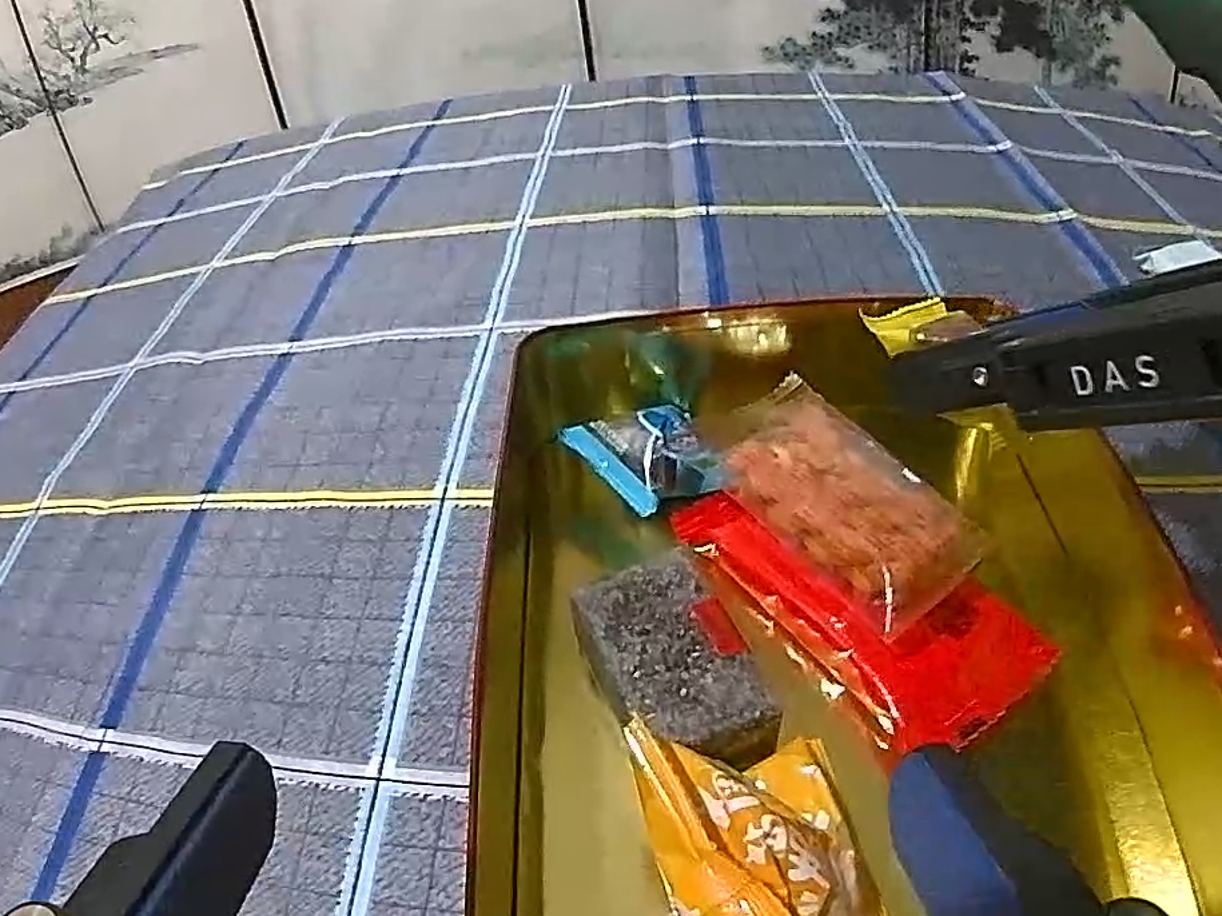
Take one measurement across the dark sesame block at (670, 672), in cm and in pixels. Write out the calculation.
True size ≈ 3.1 cm
Opposite edges: (612, 710), (717, 643)
Apparent size = sqrt((717 - 612)^2 + (710 - 643)^2) = 125 px
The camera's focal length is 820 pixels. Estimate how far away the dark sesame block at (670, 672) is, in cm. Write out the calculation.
Depth = focal length * true size / apparent size = 820 * 3.1 / 125 = 20.3 cm
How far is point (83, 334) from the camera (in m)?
0.45
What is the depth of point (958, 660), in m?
0.20
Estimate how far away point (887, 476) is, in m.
0.23
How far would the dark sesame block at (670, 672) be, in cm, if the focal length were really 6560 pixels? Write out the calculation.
Depth = focal length * true size / apparent size = 6560 * 3.1 / 125 = 162.7 cm
